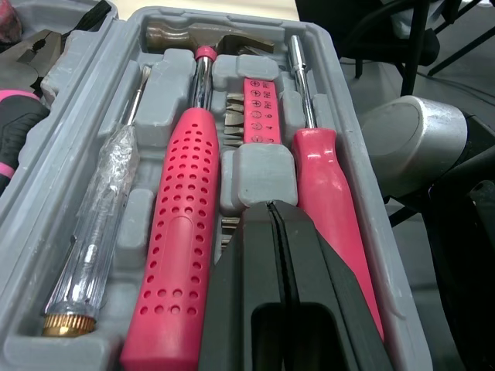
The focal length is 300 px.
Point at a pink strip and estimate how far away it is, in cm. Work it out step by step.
Location: (262, 108)
Endpoints: (244, 110), (278, 110)
Apparent size = 278 − 244 = 34 px
Actual size ≈ 1.6 cm
Depth = focal length × actual size ÷ apparent size = 300 × 1.6 ÷ 34 = 14.1 cm
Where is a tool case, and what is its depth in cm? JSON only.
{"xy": [345, 116], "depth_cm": 14.3}
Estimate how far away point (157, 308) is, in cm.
8.6
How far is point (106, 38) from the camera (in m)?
0.160
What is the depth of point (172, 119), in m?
0.132
